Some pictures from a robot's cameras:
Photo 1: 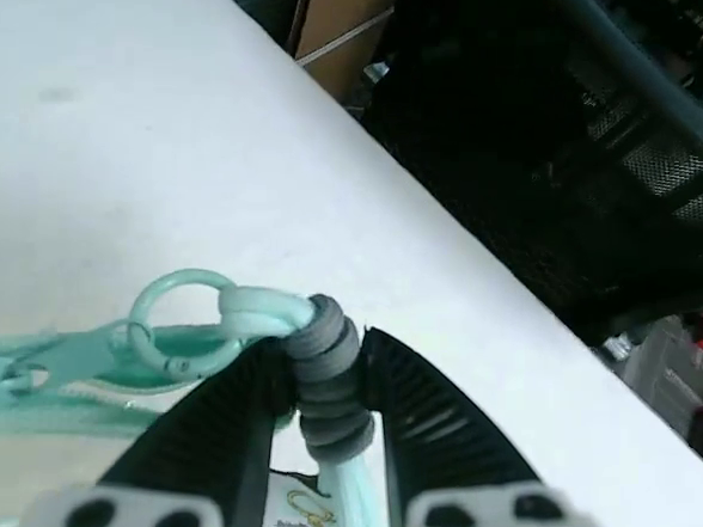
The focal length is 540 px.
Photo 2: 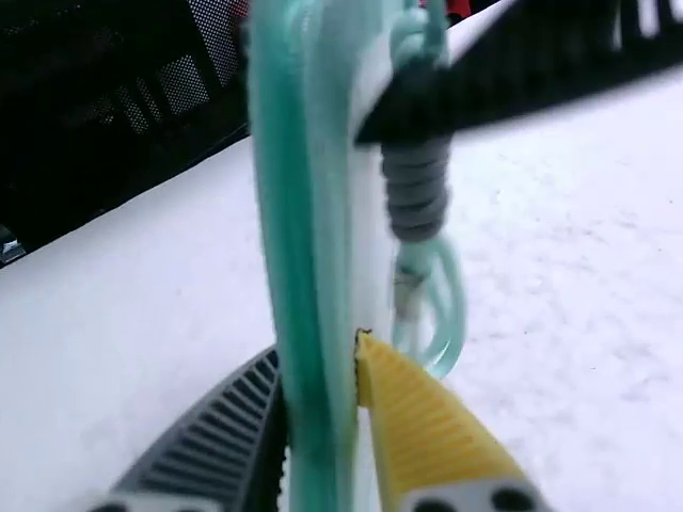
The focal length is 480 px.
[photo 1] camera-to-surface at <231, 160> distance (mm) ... 417
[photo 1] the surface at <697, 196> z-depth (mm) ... 453
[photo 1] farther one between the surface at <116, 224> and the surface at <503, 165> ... surface at <503, 165>
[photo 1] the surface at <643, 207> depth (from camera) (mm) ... 506
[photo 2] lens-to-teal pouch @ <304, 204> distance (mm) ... 95
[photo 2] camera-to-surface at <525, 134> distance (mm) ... 421
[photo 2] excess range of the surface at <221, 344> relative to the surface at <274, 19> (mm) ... 239
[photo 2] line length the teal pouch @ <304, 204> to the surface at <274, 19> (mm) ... 33
